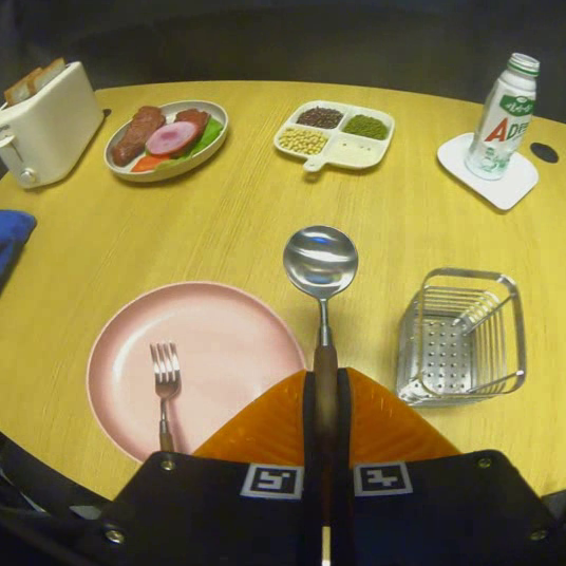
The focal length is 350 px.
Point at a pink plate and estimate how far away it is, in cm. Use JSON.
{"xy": [215, 340], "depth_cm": 28.8}
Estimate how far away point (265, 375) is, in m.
0.269
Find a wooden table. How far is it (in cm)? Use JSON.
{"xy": [237, 224], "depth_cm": 39.5}
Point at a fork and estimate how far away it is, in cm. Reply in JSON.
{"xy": [165, 394], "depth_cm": 24.7}
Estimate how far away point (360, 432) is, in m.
0.092
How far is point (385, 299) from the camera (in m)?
0.334
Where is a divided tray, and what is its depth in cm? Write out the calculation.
Location: (335, 135)
Edge pixels: (275, 136), (392, 136)
Apparent size = 392 - 275 = 117 px
True size ≈ 18.1 cm
Distance from the camera = focal length · true size / apparent size = 350 · 18.1 / 117 = 54.1 cm
